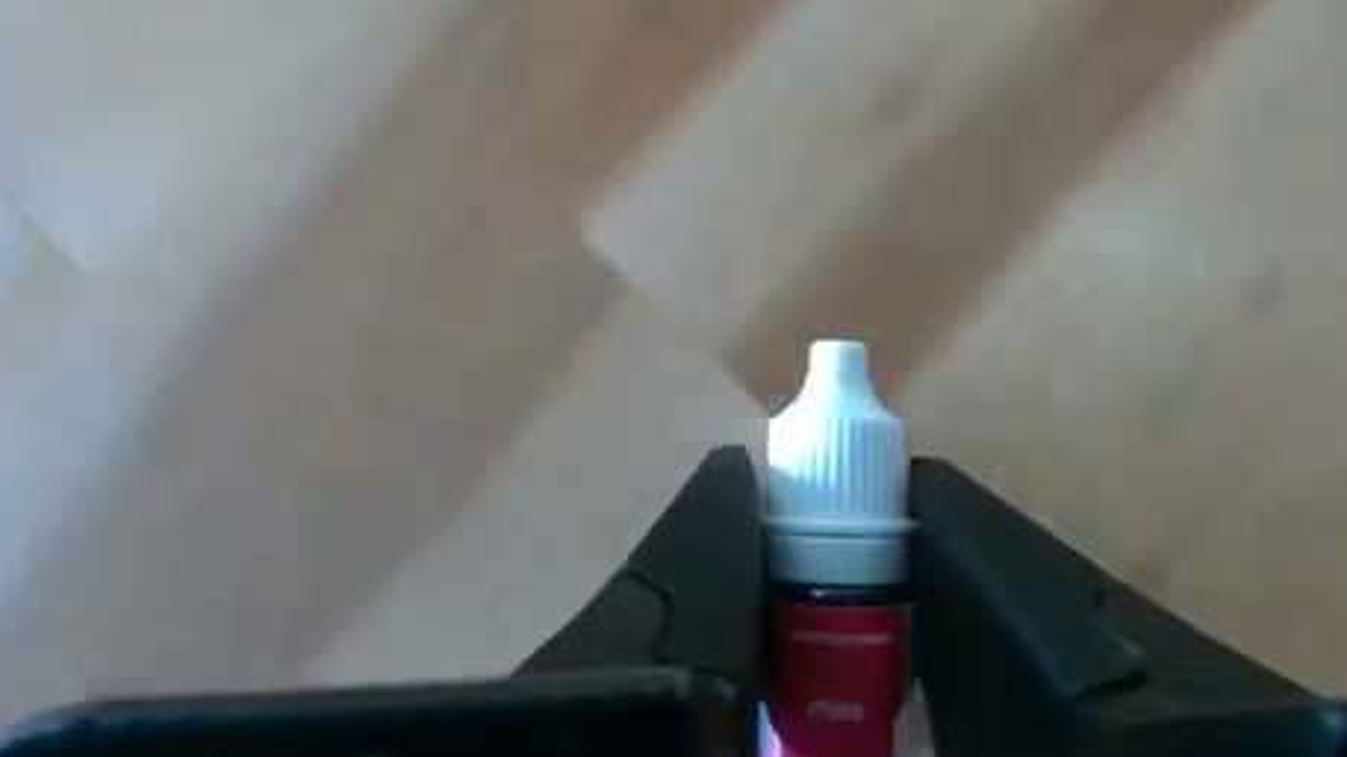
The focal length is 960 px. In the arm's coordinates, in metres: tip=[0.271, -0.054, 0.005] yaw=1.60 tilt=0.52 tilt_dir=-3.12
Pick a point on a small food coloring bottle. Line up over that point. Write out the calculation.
Small food coloring bottle: at (835, 581)
Where the gripper would land: (864, 514)
Offset right in the picture ~ -0.005 m
Offset up in the picture ~ -0.006 m
Picture right, in the arm's axes = (cos(yaw), sin(yaw)) = (cos(1.60), sin(1.60)) = (-0.029, 1.000)
Picture up, in the arm's axes = (-sin(yaw), cos(yaw)) = (-1.000, -0.029)
Move = offset right * picture right + offset up * picture up = -0.005 * (-0.029, 1.000) + (-0.006) * (-1.000, -0.029) = (0.006, -0.005) m
Target = tip + move = (0.271, -0.054) + (0.006, -0.005) = (0.277, -0.059) m
Distance to move = sqrt(0.006**2 + (-0.005)**2) = 0.008 m
Already lined up (within 0.02 m)? 0.008 < 0.02, so yes
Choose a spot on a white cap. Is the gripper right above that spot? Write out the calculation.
White cap: at (835, 431)
Where the gripper would land: (864, 514)
Offset right in the picture ~ -0.005 m
Offset up in the picture ~ 0.008 m
Picture right, in the arm's axes = (cos(yaw), sin(yaw)) = (cos(1.60), sin(1.60)) = (-0.029, 1.000)
Picture up, in the arm's axes = (-sin(yaw), cos(yaw)) = (-1.000, -0.029)
Move = offset right * picture right + offset up * picture up = -0.005 * (-0.029, 1.000) + 0.008 * (-1.000, -0.029) = (-0.008, -0.005) m
Target = tip + move = (0.271, -0.054) + (-0.008, -0.005) = (0.263, -0.059) m
Distance to move = sqrt((-0.008)**2 + (-0.005)**2) = 0.009 m
Lined up (within 0.02 m)? 0.009 < 0.02, so yes
